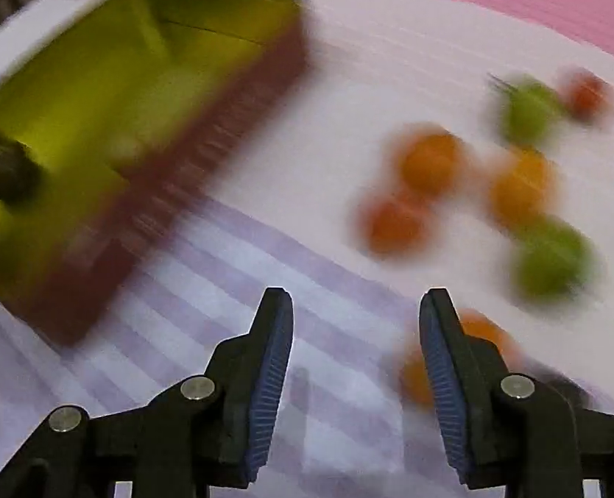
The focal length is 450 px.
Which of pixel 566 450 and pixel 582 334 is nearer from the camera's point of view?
pixel 566 450

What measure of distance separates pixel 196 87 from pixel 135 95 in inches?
1.79

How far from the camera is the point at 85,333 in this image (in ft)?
0.639

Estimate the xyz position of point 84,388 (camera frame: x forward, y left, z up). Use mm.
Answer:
(186, 103, -67)

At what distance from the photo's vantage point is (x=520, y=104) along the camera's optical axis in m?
0.206

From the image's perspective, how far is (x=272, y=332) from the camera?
101 millimetres

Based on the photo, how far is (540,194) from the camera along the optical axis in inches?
7.19

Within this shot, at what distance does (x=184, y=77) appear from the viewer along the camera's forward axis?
0.288 m

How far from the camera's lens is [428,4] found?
12.11 inches

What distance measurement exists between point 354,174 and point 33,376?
0.196 metres

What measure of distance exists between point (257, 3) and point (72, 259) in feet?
0.670

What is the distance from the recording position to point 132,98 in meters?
0.285

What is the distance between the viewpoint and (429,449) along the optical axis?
0.158m

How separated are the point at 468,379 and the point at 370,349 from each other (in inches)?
4.04

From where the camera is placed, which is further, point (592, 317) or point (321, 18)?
point (321, 18)

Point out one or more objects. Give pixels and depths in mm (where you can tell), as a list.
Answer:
- orange fruit [491, 329]
- tray [181, 156]: 203 mm

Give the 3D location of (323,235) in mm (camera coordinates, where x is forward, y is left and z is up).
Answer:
(214, -8, 6)

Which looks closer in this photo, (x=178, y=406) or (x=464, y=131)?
(x=178, y=406)
